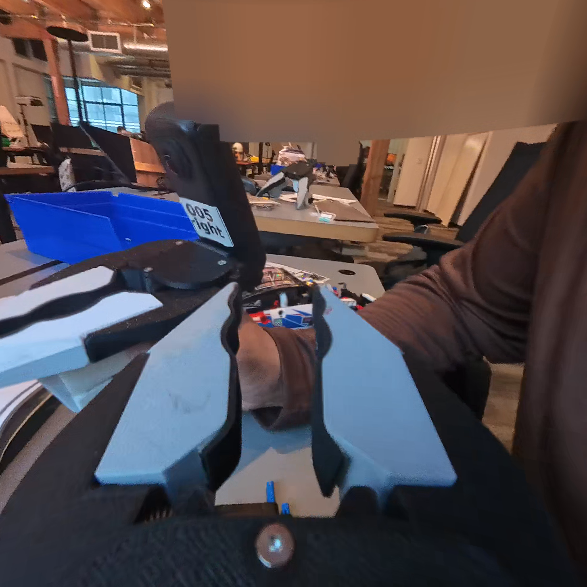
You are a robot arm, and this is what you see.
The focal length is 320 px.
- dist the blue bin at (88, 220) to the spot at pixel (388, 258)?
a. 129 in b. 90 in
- a
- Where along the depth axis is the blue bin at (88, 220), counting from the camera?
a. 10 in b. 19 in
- b
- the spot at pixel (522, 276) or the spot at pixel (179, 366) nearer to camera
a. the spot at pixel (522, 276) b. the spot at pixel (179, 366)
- b
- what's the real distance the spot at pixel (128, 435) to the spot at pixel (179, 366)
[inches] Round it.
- 1 in
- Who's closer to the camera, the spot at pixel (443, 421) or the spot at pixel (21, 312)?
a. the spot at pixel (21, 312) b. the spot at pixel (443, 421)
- b
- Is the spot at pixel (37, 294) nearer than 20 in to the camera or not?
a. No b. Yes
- b
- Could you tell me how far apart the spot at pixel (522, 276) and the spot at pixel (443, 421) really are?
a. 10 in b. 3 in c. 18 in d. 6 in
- a
